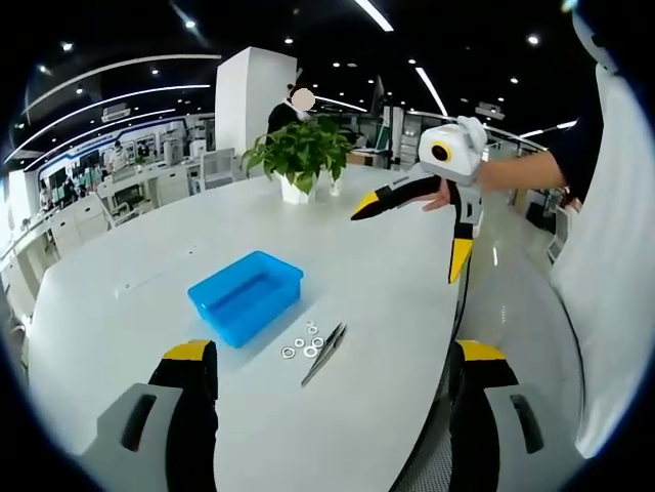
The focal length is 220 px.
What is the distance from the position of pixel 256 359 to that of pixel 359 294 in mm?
214

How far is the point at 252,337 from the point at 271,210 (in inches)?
21.00

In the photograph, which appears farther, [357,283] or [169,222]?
[169,222]

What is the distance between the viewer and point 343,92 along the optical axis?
4.50 meters

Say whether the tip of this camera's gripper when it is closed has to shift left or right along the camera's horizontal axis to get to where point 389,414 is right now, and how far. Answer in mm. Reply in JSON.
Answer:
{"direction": "right", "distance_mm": 65}

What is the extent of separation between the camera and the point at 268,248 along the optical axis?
51.3 centimetres

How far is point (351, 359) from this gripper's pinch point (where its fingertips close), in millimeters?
182

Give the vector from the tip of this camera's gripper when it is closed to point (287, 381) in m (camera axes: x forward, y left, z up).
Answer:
(0.116, 0.060, -0.113)

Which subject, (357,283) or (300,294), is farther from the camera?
(357,283)

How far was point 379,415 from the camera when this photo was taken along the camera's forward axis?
19.2 cm

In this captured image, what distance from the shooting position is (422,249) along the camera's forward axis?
0.54 meters

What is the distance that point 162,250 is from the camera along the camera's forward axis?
1.543 feet

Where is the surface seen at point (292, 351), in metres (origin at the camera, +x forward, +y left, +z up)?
(0.273, 0.055, -0.146)

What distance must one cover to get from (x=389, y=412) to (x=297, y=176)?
27.01 inches

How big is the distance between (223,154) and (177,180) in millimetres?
658

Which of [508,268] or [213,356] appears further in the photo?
[508,268]

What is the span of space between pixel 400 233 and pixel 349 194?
40.9cm

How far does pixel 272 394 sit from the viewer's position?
0.698ft

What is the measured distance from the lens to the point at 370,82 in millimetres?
3970

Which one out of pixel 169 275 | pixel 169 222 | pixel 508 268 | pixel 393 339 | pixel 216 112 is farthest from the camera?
pixel 216 112

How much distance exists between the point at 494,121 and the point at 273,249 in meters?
6.39

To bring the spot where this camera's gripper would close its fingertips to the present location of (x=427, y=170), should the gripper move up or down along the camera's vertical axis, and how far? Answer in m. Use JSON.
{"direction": "up", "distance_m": 0.162}

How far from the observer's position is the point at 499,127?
3.73 meters

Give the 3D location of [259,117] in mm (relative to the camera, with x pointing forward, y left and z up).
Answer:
(2725, 1098, 1957)

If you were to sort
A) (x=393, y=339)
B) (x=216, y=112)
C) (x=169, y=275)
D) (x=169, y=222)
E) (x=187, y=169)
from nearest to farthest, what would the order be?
(x=393, y=339) → (x=169, y=275) → (x=169, y=222) → (x=187, y=169) → (x=216, y=112)

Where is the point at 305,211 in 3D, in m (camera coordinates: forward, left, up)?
(0.740, 0.091, 0.121)

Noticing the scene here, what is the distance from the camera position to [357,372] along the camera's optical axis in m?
0.25
